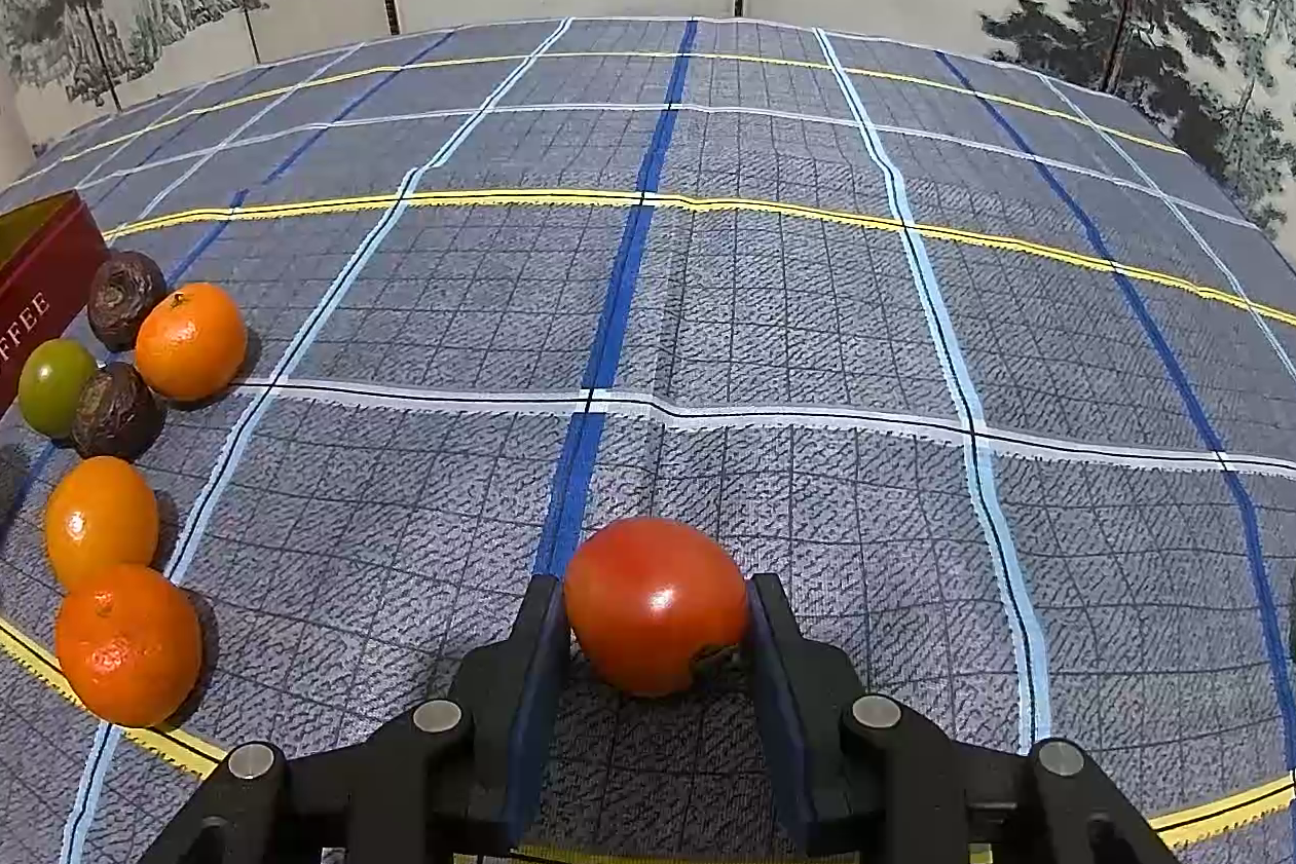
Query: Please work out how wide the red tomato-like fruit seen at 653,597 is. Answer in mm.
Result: It's about 30 mm across.
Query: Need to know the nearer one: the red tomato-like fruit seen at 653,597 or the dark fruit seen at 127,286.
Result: The red tomato-like fruit is closest.
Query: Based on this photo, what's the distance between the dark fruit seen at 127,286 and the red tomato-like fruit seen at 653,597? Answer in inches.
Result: About 9.5 in.
